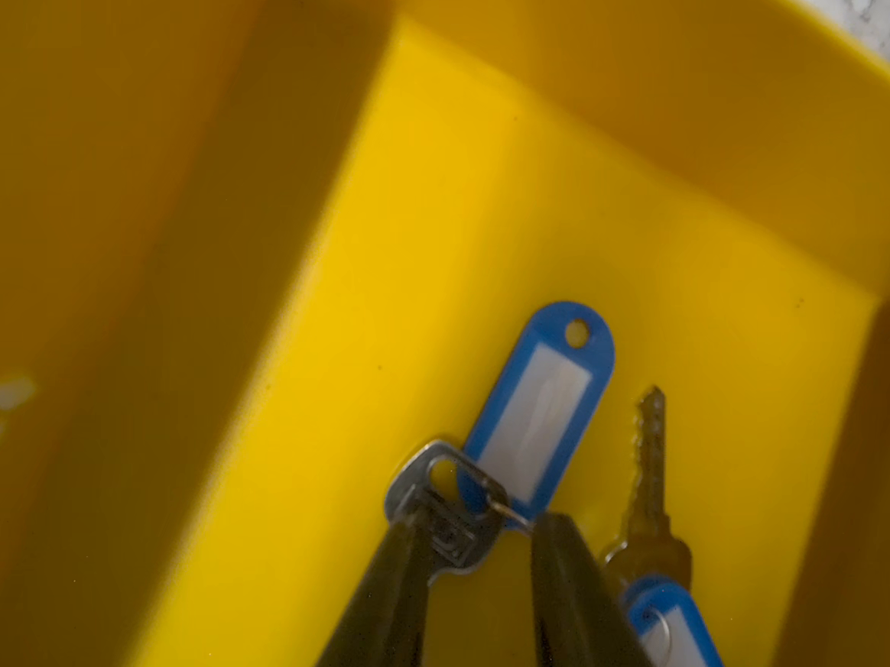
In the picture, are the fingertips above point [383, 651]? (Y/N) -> Y.
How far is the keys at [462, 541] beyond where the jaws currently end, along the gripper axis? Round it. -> ~1 cm.
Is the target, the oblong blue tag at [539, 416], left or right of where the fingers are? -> Right.
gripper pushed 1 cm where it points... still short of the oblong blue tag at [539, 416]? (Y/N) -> Y.
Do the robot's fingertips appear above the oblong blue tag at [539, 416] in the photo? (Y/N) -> N.
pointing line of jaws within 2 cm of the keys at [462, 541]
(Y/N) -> Y.
